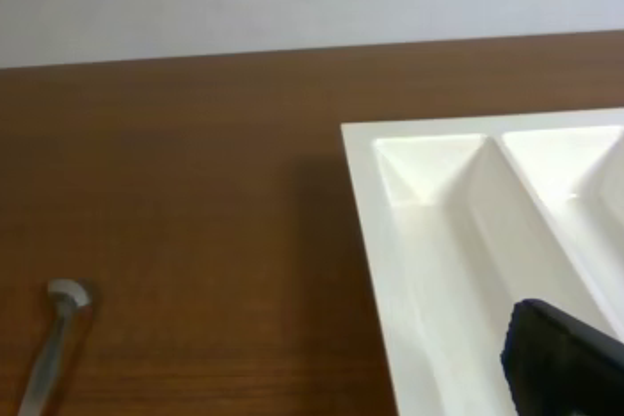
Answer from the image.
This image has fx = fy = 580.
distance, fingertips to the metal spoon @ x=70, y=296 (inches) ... 10
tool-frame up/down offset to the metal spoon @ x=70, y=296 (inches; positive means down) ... 6
